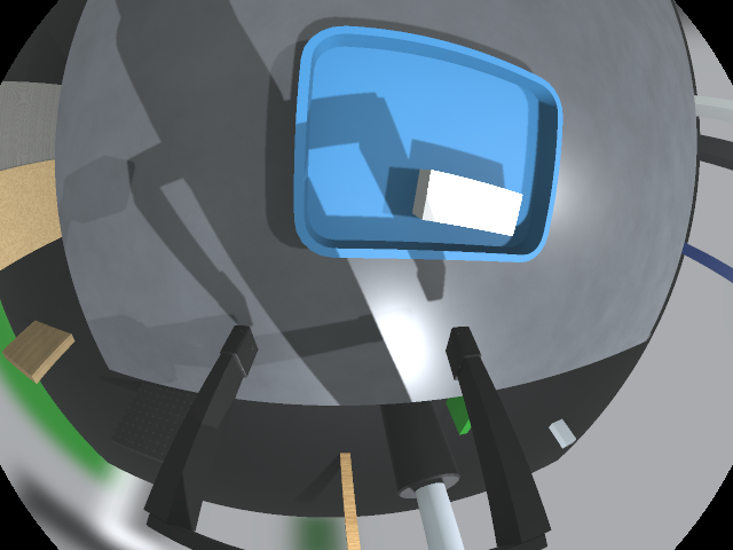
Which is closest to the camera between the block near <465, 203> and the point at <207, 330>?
block near <465, 203>

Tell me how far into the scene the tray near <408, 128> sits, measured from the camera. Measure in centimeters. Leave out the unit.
10.9

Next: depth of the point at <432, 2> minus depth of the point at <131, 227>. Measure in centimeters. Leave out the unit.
-3.0

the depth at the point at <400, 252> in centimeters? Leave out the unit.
11.9

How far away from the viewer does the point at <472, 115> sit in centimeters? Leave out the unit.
10.8

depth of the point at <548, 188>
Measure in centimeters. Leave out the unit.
11.7

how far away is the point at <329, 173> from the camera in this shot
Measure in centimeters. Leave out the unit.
11.4

